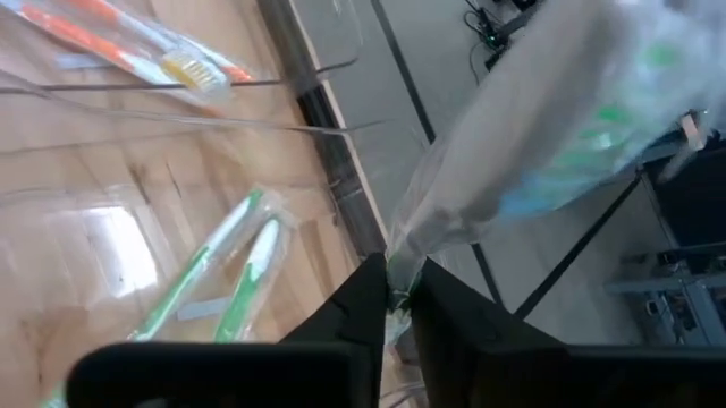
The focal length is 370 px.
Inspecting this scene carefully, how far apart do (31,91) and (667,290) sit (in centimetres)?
364.3

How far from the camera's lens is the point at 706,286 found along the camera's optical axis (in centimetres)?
256.9

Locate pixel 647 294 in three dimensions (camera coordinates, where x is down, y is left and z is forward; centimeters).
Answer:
(70.0, -224.7, 289.3)

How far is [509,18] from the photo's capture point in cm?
294.0

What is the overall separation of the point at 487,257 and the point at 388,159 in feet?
5.956

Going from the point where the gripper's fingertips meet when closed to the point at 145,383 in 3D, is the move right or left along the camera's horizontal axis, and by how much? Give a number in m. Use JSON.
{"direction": "left", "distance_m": 0.032}

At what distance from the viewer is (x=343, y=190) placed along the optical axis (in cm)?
33.7

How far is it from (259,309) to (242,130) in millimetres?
140

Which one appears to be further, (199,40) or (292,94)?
(292,94)

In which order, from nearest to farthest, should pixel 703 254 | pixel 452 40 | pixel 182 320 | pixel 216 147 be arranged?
pixel 182 320 → pixel 216 147 → pixel 452 40 → pixel 703 254

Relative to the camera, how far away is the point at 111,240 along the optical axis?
22.2 cm

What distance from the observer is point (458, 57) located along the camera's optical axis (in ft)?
8.111

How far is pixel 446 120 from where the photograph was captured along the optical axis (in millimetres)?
2160

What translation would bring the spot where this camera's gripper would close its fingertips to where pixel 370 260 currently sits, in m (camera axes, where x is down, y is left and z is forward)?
(-0.004, 0.009, -0.009)

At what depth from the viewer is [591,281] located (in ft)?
9.072

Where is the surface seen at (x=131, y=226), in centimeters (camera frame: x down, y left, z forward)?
(1.3, 14.6, 23.1)

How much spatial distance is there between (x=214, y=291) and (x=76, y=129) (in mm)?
132

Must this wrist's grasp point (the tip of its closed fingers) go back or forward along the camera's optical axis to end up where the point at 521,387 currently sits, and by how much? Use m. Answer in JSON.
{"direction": "back", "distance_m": 0.064}

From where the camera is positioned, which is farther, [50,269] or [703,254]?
[703,254]

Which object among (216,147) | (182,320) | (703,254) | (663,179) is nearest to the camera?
(182,320)

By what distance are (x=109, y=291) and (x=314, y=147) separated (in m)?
0.191

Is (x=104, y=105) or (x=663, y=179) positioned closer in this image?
(x=104, y=105)

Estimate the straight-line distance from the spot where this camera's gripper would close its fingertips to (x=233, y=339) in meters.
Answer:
0.146

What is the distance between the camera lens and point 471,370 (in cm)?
6.1

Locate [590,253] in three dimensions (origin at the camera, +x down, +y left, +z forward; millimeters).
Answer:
(376, -1789, 2886)

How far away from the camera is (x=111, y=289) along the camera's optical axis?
216mm

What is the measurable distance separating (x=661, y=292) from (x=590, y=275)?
58.2 centimetres
